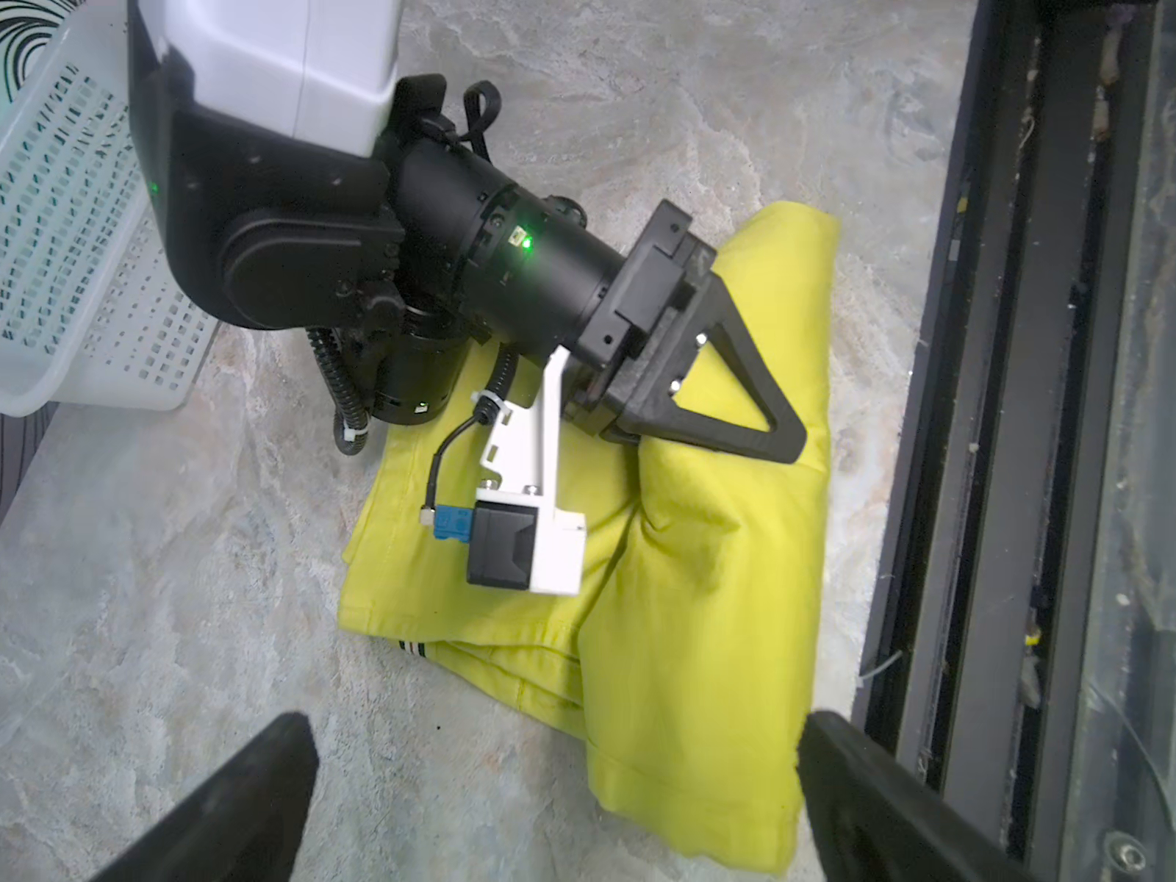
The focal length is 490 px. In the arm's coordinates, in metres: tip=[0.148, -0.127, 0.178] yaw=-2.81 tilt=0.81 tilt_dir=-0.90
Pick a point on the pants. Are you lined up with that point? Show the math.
Pants: pixel (698, 649)
Where the gripper would land if it went straight down: (652, 661)
Offset right in the picture ≈ 0.019 m
Offset up in the picture ≈ 0.005 m
Picture right, in the arm's axes = (cos(yaw), sin(yaw)) = (cos(-2.81), sin(-2.81)) = (-0.946, -0.326)
Picture up, in the arm's axes = (-sin(yaw), cos(yaw)) = (0.326, -0.946)
Move = offset right × picture right + offset up × picture up = 0.019 × (-0.946, -0.326) + 0.005 × (0.326, -0.946) = (-0.016, -0.011) m
New position = tip + move = (0.148, -0.127) + (-0.016, -0.011) = (0.132, -0.138) m
Length of the move = √((-0.016)² + (-0.011)²) = 0.019 m
Lined up (within 0.02 m)? 0.019 < 0.02, so yes
